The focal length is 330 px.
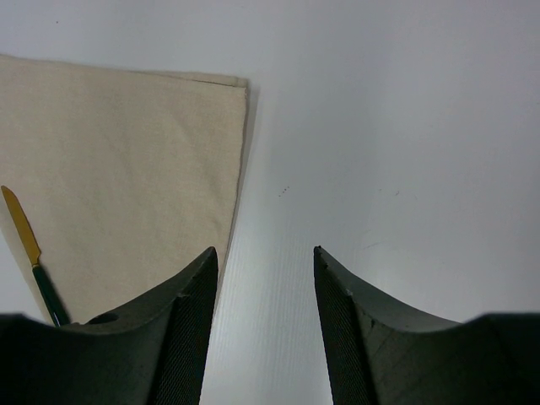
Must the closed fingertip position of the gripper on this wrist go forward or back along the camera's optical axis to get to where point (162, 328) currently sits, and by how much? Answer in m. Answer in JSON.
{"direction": "back", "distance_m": 0.079}

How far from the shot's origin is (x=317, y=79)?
324mm

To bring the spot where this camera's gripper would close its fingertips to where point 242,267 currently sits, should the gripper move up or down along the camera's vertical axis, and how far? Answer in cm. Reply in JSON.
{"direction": "down", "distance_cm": 4.4}

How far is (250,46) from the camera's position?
0.34 m

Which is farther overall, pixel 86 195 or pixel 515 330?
pixel 86 195

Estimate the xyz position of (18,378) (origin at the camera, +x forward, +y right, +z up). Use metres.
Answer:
(0.035, -0.027, -0.019)

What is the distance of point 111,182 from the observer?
369mm

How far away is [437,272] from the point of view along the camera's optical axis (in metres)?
0.29

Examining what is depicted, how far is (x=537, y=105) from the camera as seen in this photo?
0.28 meters

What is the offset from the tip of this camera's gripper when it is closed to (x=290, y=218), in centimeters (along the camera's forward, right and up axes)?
(17.5, 2.4, 0.6)

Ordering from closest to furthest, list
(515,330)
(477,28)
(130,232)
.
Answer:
(515,330), (477,28), (130,232)

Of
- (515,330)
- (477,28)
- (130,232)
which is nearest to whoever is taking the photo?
(515,330)

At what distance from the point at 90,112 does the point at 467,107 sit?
1.294 feet

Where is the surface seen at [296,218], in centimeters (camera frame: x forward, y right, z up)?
(32.3, 2.7, -1.5)

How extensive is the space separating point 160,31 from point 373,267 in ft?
1.11

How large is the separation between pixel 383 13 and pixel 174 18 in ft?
0.73

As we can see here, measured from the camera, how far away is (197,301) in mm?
102

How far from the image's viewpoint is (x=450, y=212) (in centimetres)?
29.3

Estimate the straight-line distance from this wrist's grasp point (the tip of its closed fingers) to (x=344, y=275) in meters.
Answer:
0.05

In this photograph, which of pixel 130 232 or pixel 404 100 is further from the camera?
pixel 130 232

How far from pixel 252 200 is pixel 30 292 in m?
0.29

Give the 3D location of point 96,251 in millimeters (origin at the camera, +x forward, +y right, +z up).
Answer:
(370, -194, -55)

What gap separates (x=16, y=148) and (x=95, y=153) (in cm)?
11.6

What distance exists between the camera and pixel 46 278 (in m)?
0.38

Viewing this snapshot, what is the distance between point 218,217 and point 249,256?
5.1cm

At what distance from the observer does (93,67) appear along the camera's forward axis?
1.252 ft

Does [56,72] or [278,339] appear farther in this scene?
[56,72]
